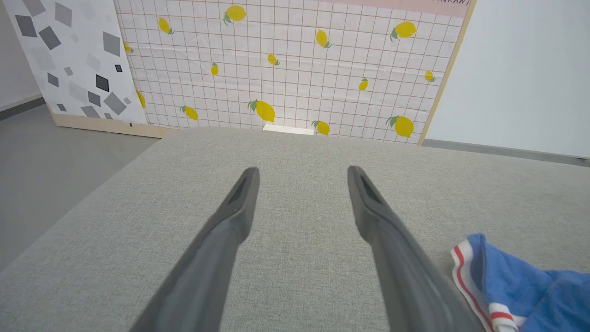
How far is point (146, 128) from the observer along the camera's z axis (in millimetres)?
1030

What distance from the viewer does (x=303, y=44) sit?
2.544 ft

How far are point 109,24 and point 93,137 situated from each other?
52.8 centimetres

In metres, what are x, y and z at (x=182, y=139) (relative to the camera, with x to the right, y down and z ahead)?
(-0.210, -0.033, 0.428)

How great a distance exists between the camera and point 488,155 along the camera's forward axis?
1.406 feet

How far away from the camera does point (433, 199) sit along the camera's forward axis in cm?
29.9

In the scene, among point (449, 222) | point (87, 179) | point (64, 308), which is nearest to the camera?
point (64, 308)

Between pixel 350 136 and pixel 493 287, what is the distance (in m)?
0.770

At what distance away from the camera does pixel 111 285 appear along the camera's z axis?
0.198 meters

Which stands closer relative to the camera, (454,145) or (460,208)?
(460,208)

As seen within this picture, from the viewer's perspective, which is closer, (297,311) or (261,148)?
(297,311)

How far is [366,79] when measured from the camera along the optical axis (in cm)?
81.1

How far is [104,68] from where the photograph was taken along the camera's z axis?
0.889 meters

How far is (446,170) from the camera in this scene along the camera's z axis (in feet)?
1.186

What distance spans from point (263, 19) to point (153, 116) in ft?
2.081

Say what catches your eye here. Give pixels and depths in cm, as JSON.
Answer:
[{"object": "garment", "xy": [530, 286], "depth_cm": 18.2}]

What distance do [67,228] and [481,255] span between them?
17.21 inches

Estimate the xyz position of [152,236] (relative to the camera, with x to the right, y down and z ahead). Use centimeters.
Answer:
(-15.2, 8.5, 24.2)
